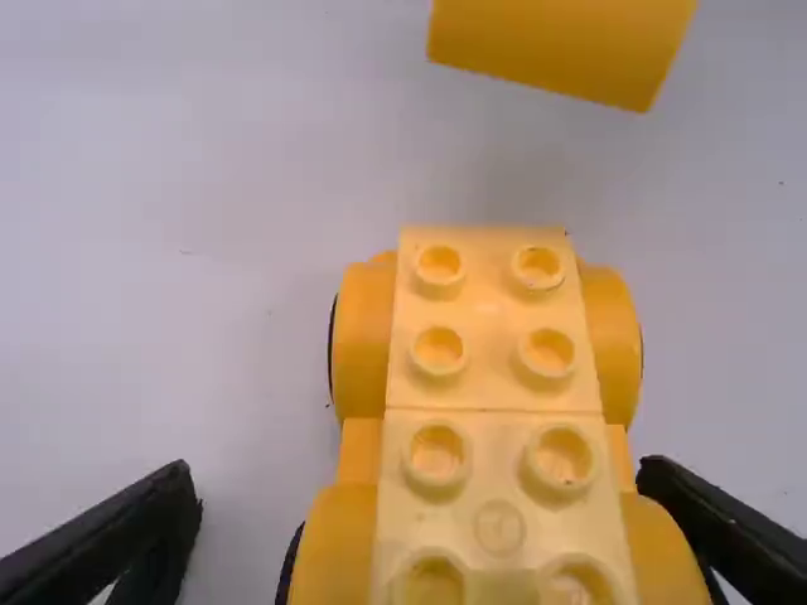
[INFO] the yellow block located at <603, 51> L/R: right
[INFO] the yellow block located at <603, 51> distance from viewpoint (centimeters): 6.9
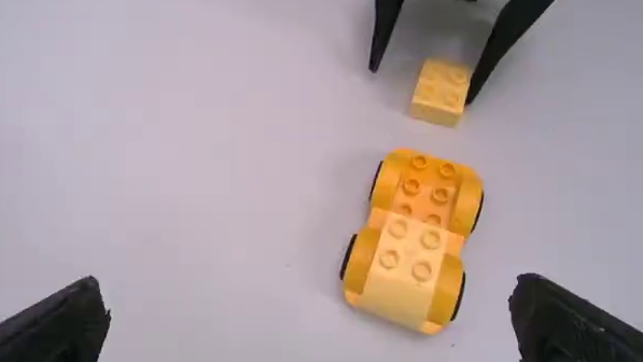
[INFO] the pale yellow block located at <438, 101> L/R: right
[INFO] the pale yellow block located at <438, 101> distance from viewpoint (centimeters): 26.4
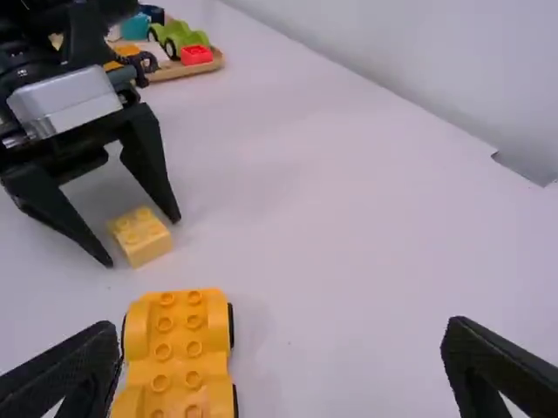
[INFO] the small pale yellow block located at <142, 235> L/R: left
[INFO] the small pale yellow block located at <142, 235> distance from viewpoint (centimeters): 24.0
